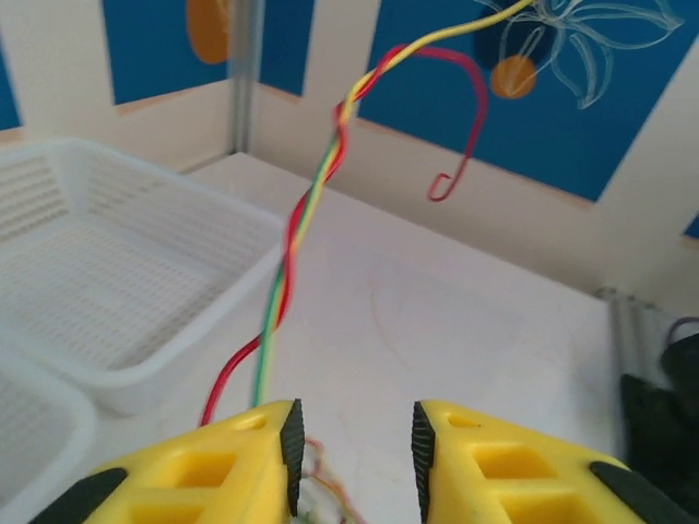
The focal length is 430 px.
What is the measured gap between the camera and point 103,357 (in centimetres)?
40.8

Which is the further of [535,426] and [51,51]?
[51,51]

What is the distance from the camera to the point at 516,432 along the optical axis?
74 mm

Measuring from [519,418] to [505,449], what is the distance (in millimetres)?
436

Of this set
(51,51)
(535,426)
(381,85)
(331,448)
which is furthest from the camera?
(381,85)

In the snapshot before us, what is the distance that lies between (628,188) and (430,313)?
0.36 m

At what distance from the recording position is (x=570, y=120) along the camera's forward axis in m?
0.62

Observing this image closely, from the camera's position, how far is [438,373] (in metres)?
0.48

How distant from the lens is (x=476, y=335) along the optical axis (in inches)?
21.61

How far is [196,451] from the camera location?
7.1cm

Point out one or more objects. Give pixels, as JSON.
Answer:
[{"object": "red cable", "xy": [481, 98]}]

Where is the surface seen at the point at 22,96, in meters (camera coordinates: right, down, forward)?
(-0.371, -0.187, 0.481)

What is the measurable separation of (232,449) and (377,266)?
558mm

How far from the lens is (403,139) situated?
737mm

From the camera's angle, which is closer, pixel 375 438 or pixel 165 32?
pixel 375 438

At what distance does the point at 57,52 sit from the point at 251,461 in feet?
1.99

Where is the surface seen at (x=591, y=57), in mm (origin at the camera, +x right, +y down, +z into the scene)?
(324, -274, 571)

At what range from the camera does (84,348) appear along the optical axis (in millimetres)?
411
